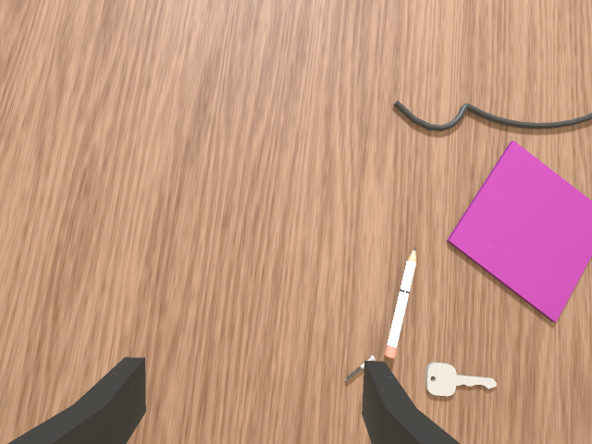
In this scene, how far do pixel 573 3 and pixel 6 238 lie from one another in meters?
0.52

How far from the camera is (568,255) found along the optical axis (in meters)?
0.30

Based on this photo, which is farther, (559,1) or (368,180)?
(559,1)

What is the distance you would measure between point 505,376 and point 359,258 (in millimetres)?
146

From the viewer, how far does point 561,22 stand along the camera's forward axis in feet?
1.10

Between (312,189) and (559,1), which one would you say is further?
(559,1)

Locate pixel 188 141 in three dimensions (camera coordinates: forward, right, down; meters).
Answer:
(0.273, -0.083, -0.061)

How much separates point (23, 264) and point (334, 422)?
24.5 centimetres

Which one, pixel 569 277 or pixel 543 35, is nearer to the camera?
pixel 569 277

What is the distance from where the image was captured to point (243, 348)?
0.26 m

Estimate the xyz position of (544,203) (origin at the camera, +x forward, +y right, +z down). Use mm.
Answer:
(300, 209, -16)

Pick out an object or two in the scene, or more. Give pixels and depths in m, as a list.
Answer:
- pencil [400,306]: 0.268 m
- bolt [359,368]: 0.262 m
- key [450,379]: 0.269 m
- tile [528,230]: 0.294 m

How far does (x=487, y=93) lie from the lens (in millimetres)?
313

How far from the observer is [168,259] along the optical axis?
259mm

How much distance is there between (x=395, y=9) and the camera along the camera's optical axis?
314mm

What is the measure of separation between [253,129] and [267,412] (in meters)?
0.21

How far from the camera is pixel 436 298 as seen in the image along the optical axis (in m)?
0.28

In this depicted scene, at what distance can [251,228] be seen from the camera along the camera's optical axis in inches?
10.62
